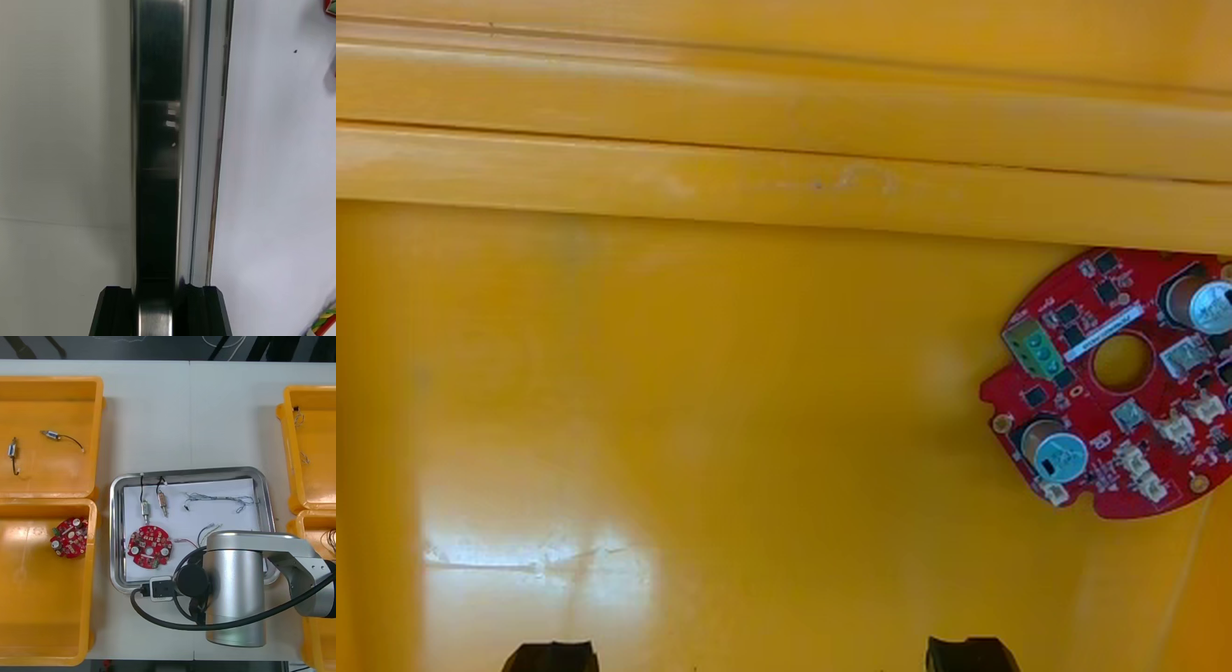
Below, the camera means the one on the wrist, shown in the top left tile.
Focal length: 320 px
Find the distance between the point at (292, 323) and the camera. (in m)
0.126 m
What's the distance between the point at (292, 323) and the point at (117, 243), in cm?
7.3 cm
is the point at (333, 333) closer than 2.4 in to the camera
No
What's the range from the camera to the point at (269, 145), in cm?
9.7 cm
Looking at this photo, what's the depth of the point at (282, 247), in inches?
4.4 in
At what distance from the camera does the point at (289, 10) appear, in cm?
8.2 cm
